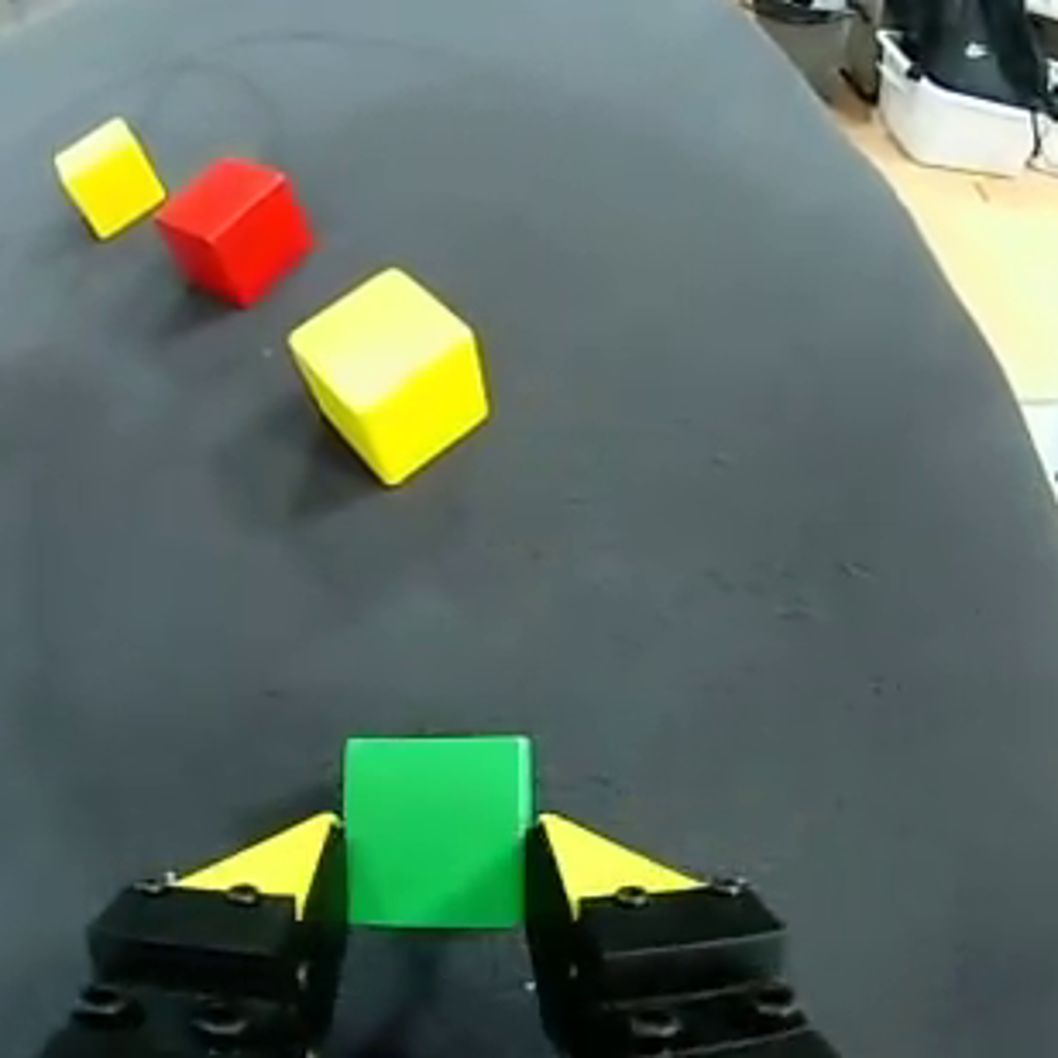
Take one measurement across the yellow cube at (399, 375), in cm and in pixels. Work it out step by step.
Actual size ~ 4.1 cm
Edge pixels: (342, 298), (450, 444)
Size in pixels = sqrt((450 - 342)**2 + (444 - 298)**2) = 182 px
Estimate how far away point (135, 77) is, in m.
0.302
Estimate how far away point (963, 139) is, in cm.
109.4
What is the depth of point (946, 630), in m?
0.130
